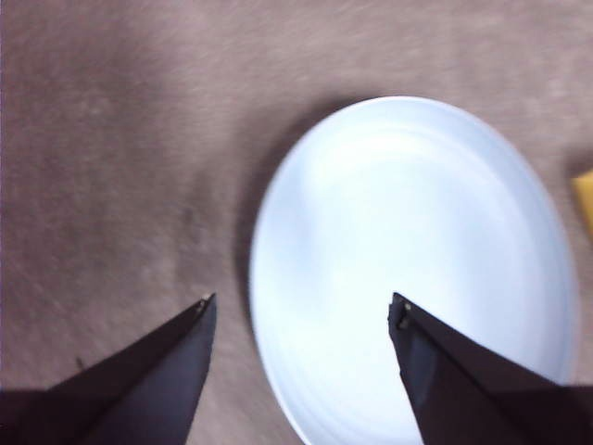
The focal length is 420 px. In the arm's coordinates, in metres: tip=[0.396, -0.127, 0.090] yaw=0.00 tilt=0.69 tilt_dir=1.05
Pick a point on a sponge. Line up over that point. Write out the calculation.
Sponge: at (579, 184)
Spot straight below the gripper: (241, 313)
Gap right in the picture ~ 0.239 m
Gap up in the picture ~ 0.089 m
Picture right, in the arm's axes = (cos(yaw), sin(yaw)) = (cos(0.00), sin(0.00)) = (1.000, 0.000)
Picture up, in the arm's axes = (-sin(yaw), cos(yaw)) = (0.000, 1.000)
Move = gap right * picture right + gap up * picture up = 0.239 * (1.000, 0.000) + 0.089 * (0.000, 1.000) = (0.239, 0.089) m
New position = tip + move = (0.396, -0.127) + (0.239, 0.089) = (0.635, -0.038) m
Distance to move = sqrt(0.239**2 + 0.089**2) = 0.255 m
Lined up before moving (within 0.02 m)? 0.255 >= 0.02, so no
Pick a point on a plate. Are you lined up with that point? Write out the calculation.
Plate: at (402, 195)
Spot straight below the gripper: (241, 313)
Gap right in the picture ~ 0.094 m
Gap up in the picture ~ 0.068 m
Picture right, in the arm's axes = (cos(yaw), sin(yaw)) = (cos(0.00), sin(0.00)) = (1.000, 0.000)
Picture up, in the arm's axes = (-sin(yaw), cos(yaw)) = (0.000, 1.000)
Move = gap right * picture right + gap up * picture up = 0.094 * (1.000, 0.000) + 0.068 * (0.000, 1.000) = (0.094, 0.068) m
New position = tip + move = (0.396, -0.127) + (0.094, 0.068) = (0.490, -0.059) m
Distance to move = sqrt(0.094**2 + 0.068**2) = 0.116 m
Lined up (within 0.02 m)? 0.116 >= 0.02, so no
